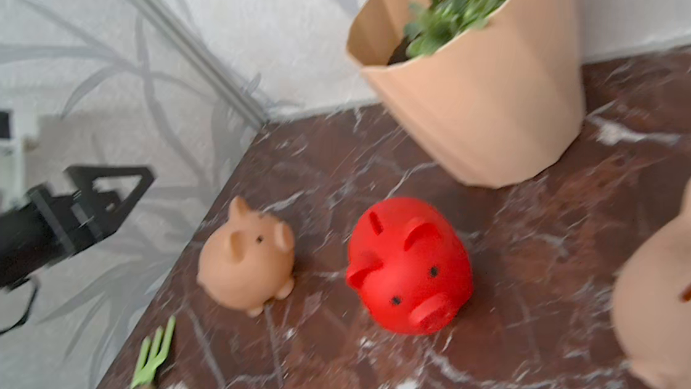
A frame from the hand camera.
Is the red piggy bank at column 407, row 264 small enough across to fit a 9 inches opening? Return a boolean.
true

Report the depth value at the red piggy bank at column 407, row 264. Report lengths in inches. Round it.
Around 13 inches.

